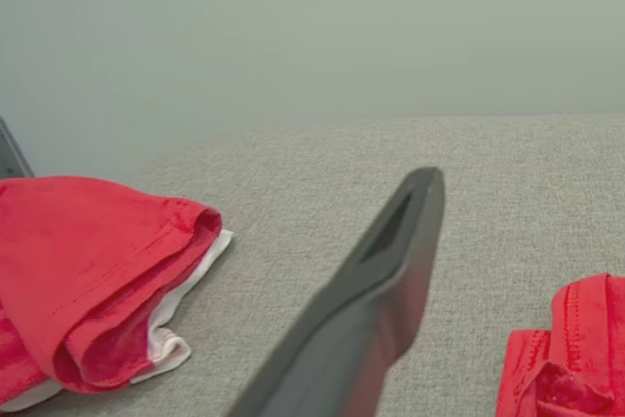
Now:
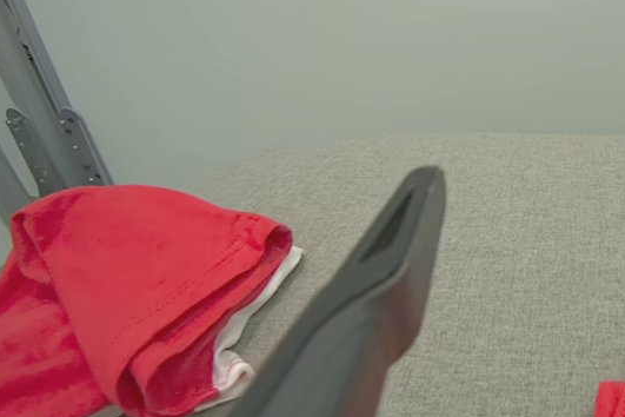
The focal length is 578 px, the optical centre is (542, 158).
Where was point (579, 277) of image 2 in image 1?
[498, 243]
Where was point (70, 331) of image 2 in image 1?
[4, 315]
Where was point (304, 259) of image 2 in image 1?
[234, 241]
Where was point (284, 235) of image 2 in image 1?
[213, 218]
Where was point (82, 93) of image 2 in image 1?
[3, 93]
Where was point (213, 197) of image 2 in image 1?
[144, 188]
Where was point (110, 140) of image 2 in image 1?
[34, 141]
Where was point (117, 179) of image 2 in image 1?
[39, 173]
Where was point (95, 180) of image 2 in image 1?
[18, 175]
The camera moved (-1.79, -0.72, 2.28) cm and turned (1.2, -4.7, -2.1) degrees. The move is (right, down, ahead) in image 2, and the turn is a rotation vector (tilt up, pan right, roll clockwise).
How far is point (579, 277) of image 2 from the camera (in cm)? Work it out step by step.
Match in image 1: (498, 243)
Lens distortion: small
Without the rotation = (498, 243) rotated by (-1.2, 4.7, 2.1) degrees = (542, 254)
Disparity in x = 542 − 579 = -37 px
Pixels from centre = 542 − 542 = 0 px
Depth = (focal length × move right − pixels from centre × move ahead) ÷ disparity = (578 × (-1.79) − 0 × 2.28) ÷ (-37) = (-1034.62 − 0) ÷ (-37) = -1034.62 ÷ (-37) = 28.0 cm
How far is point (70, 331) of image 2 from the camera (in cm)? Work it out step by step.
Match in image 1: (4, 315)
Lens distortion: too large to triangulate
Depth by eye ≈ 23.1 cm
